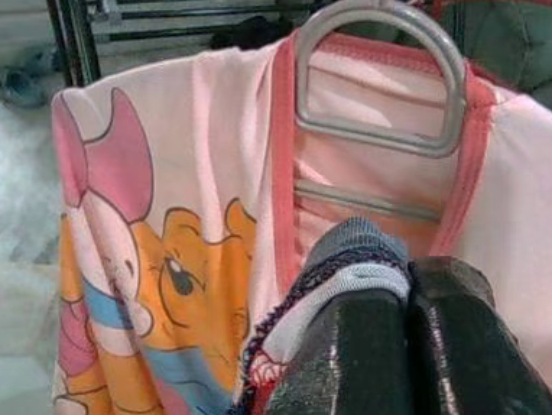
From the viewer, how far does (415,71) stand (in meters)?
0.266

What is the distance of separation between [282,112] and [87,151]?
0.487 ft

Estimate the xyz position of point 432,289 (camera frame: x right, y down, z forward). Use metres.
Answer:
(0.021, 0.011, 0.078)

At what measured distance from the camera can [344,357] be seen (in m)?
0.065

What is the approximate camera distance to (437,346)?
0.067 m

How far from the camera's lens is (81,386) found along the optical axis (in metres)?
0.480

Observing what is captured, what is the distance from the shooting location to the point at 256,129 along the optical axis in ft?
1.013

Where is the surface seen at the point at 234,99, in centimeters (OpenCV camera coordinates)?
(-2.0, -5.5, 30.8)

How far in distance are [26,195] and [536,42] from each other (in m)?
0.930

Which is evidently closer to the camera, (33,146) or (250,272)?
(250,272)

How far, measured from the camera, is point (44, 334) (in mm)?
944

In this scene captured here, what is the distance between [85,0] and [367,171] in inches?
31.28

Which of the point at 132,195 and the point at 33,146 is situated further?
the point at 33,146

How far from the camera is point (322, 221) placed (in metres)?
0.320

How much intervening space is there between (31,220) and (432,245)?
3.166ft

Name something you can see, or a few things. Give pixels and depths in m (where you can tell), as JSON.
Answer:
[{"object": "grey hanger", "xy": [377, 55]}, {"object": "pink cartoon shirt", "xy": [174, 259], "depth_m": 0.385}]

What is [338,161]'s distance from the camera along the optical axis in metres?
0.304

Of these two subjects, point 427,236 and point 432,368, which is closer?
point 432,368
